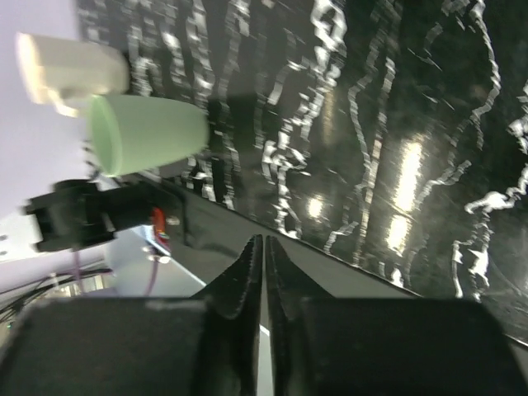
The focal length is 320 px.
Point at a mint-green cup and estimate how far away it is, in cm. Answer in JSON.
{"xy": [140, 132], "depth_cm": 29.3}
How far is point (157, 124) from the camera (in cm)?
30.7
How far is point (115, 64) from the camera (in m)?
0.45
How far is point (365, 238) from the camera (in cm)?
24.7
